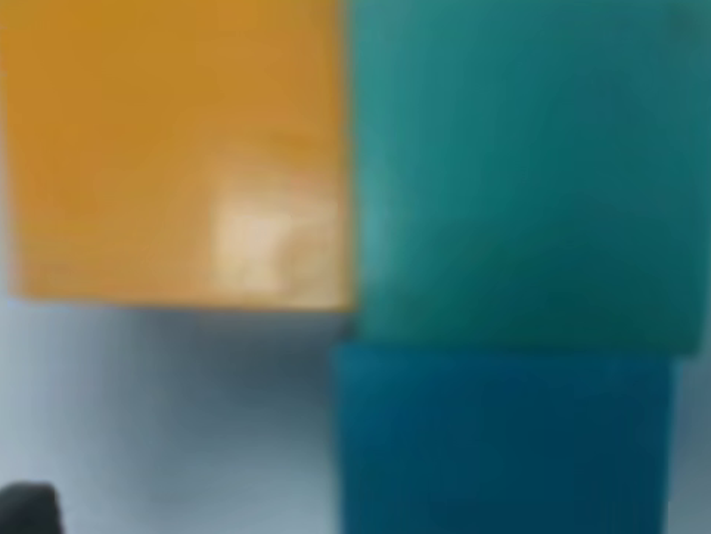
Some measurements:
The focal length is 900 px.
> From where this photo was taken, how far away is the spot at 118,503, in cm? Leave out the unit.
16.4
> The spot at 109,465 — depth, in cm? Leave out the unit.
16.3
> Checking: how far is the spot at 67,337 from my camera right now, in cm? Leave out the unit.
15.9
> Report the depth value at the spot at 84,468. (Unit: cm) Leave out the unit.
16.3
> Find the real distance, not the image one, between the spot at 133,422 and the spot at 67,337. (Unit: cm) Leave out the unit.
1.9
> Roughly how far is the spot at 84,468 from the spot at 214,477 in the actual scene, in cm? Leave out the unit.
2.3
